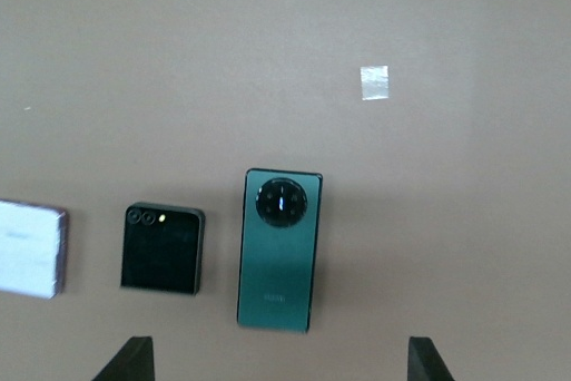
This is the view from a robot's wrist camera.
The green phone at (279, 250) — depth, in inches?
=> 15.7
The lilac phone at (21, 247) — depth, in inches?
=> 16.0
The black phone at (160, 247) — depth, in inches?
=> 16.1
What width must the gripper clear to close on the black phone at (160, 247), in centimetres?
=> 7.5
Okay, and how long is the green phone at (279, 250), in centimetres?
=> 15.1
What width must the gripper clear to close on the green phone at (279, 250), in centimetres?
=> 6.7
